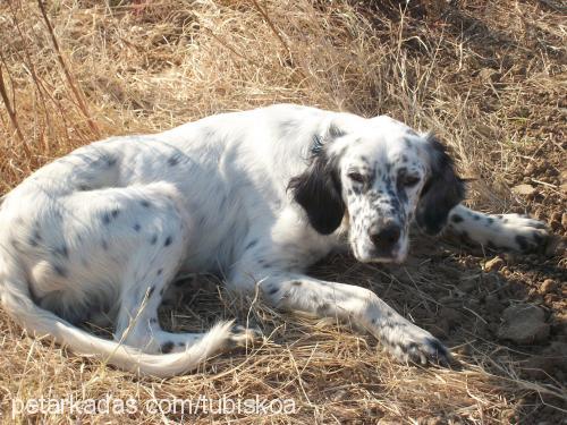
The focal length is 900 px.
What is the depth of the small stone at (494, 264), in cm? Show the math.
Endpoints: (483, 269), (502, 259)
Physical size ≈ 10.0 cm
Size in pixels = √((502 - 483)² + (269 - 259)²) = 21 px
Distance = focal length × physical size / size in pixels = 900 × 10.0 / 21 = 428.6 cm
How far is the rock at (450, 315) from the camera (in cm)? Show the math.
Endpoints: (439, 310), (461, 319)
Physical size ≈ 10.4 cm
Size in pixels = √((461 - 439)² + (319 - 310)²) = 24 px
Distance = focal length × physical size / size in pixels = 900 × 10.4 / 24 = 390.0 cm
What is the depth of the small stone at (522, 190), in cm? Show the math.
Endpoints: (511, 188), (536, 191)
Physical size ≈ 13.0 cm
Size in pixels = √((536 - 511)² + (191 - 188)²) = 25 px
Distance = focal length × physical size / size in pixels = 900 × 13.0 / 25 = 468.0 cm
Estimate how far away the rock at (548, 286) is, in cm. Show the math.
Endpoints: (539, 286), (556, 286)
Physical size ≈ 7.6 cm
Size in pixels = 556 - 539 = 17 px
Distance = focal length × physical size / size in pixels = 900 × 7.6 / 17 = 402.4 cm
